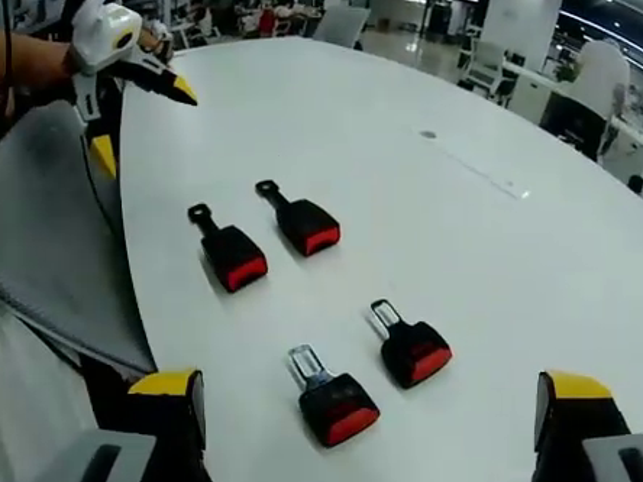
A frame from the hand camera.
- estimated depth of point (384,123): 0.662 m
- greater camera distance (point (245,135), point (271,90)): point (271,90)
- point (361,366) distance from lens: 0.261 m
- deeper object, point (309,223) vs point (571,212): point (571,212)
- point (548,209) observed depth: 0.511 m
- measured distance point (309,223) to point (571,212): 0.599 m
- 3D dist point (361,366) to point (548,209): 0.534 m
